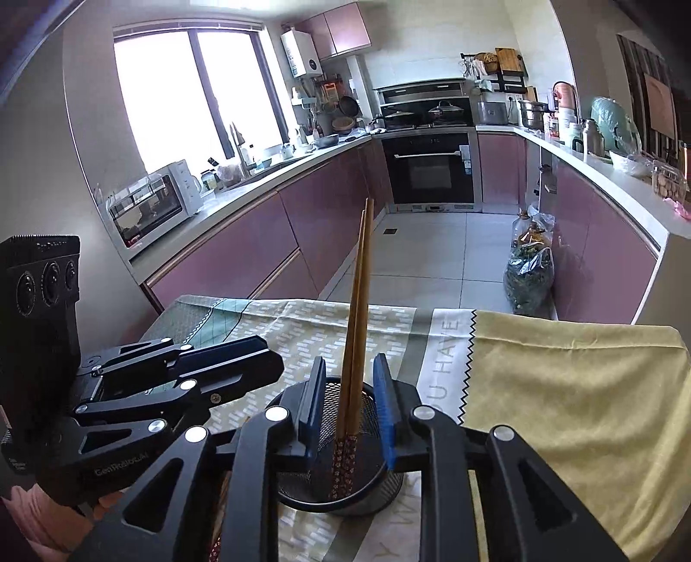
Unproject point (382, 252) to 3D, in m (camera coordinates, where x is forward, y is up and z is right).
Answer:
(1.923, 0.343, 0.260)

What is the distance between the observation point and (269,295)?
1131 mm

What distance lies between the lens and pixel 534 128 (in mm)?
1193

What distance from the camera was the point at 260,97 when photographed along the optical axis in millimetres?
1719

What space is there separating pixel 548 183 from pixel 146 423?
67.97 inches

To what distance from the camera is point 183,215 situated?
2.840 feet

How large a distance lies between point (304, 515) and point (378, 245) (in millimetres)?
1974

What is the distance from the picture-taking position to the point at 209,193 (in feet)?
3.48

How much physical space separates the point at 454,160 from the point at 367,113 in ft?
3.59

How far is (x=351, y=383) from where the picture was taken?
14.5cm

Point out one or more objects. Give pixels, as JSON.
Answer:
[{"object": "black mesh cup", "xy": [379, 497]}]

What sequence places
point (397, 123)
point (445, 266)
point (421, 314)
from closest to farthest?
1. point (421, 314)
2. point (445, 266)
3. point (397, 123)

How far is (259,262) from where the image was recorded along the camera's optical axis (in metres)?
1.07

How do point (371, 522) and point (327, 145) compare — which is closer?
point (371, 522)

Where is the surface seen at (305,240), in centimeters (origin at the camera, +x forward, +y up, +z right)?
(136.6, 31.2, -21.9)

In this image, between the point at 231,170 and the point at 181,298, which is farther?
the point at 231,170

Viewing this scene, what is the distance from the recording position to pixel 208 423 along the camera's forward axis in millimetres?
267

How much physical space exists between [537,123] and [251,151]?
198.0cm
